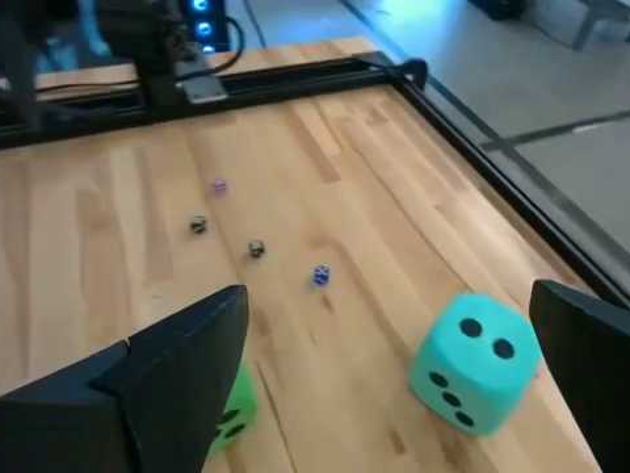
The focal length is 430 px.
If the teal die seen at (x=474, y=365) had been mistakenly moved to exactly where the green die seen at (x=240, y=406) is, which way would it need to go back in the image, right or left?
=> Right.
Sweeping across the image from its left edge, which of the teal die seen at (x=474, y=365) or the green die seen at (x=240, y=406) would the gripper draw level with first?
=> The green die.
